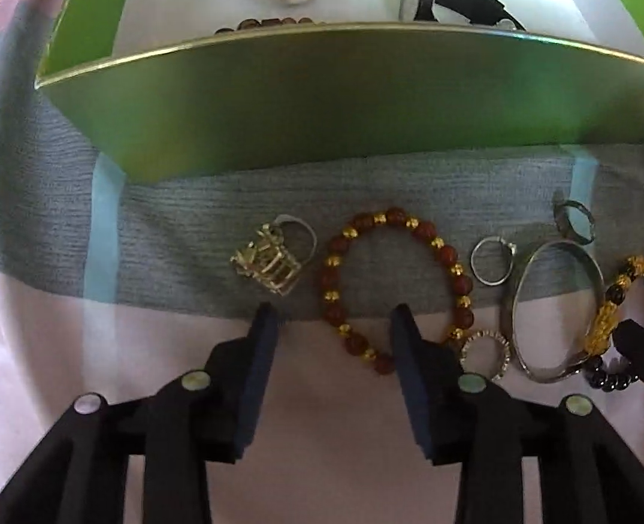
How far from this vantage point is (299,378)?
126 mm

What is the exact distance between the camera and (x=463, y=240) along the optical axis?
0.136 metres

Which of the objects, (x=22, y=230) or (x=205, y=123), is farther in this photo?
(x=22, y=230)

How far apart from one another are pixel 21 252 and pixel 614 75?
0.775ft

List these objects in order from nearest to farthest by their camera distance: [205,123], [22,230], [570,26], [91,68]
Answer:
1. [91,68]
2. [205,123]
3. [22,230]
4. [570,26]

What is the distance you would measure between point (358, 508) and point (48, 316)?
143 mm

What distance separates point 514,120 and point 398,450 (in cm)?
13.0

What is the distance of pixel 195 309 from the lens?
0.127 meters

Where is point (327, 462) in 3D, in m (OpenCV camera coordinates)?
(0.002, 0.074, 0.121)

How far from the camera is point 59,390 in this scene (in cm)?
11.3

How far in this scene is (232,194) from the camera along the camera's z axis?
0.439ft

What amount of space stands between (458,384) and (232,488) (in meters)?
0.095

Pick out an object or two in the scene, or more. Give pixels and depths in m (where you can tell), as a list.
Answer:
- stone ring [487, 355]
- dark ring [574, 220]
- bedsheet [2, 319]
- bangle [559, 313]
- black watch [457, 1]: 0.143 m
- plain ring [492, 262]

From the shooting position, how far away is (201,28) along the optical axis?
14.5 centimetres

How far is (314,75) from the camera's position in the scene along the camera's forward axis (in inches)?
3.21

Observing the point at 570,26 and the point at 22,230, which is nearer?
the point at 22,230

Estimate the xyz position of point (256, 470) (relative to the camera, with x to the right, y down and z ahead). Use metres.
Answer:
(-0.024, 0.077, 0.119)

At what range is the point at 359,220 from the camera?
0.132m
